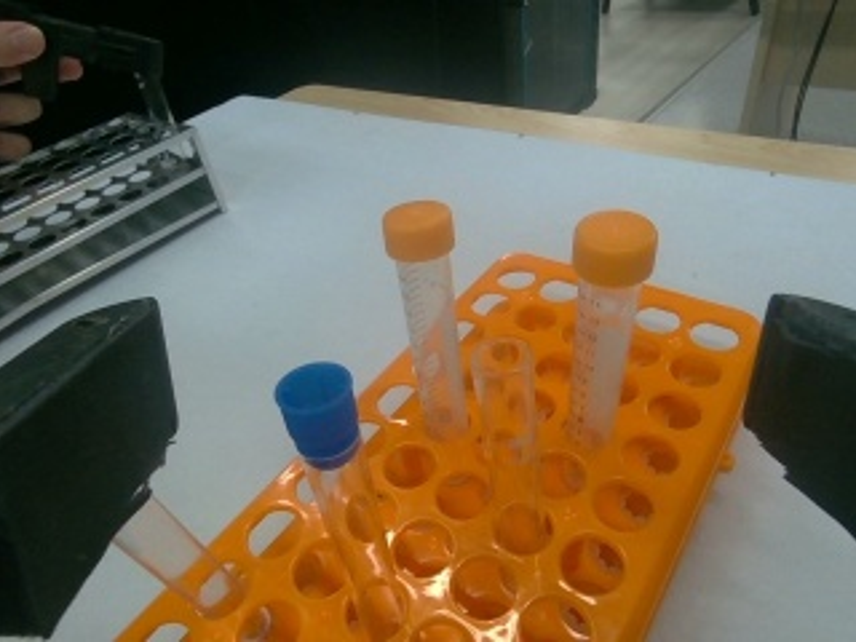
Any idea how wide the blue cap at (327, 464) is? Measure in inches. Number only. 0.6
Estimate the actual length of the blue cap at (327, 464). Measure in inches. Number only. 0.9
